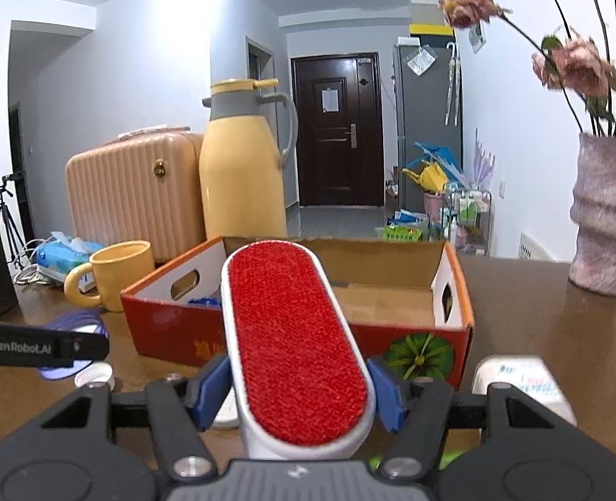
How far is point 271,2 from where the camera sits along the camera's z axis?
3567 millimetres

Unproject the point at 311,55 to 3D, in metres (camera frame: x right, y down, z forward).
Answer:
(0.062, -2.675, 4.396)

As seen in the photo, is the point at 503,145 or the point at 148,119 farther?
the point at 148,119

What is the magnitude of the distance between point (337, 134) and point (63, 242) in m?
4.470

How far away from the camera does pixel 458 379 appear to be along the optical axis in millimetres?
255

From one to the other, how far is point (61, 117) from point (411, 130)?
357.9 cm

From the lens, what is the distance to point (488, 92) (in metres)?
1.818

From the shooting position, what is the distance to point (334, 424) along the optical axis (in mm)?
104

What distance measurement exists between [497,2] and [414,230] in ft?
5.995

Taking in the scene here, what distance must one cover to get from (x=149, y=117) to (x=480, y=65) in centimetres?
266.6

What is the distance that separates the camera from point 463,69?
241.6 cm

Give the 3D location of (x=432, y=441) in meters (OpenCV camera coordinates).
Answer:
(0.026, 0.039, 0.063)

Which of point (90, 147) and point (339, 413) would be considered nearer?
point (339, 413)

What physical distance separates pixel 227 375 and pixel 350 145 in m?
4.799

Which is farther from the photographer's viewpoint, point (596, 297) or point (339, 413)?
point (596, 297)

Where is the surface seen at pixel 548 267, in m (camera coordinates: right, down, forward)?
(0.436, 0.021, 0.542)

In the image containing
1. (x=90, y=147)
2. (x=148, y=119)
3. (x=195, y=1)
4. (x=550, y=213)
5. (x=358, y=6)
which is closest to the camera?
(x=550, y=213)

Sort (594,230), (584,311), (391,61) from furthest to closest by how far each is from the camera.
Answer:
(391,61)
(594,230)
(584,311)

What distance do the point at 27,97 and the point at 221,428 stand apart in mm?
4856

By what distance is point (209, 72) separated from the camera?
2606 millimetres

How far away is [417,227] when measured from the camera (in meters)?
2.767

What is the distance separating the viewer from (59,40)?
9.113ft

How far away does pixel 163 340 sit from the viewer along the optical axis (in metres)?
0.329
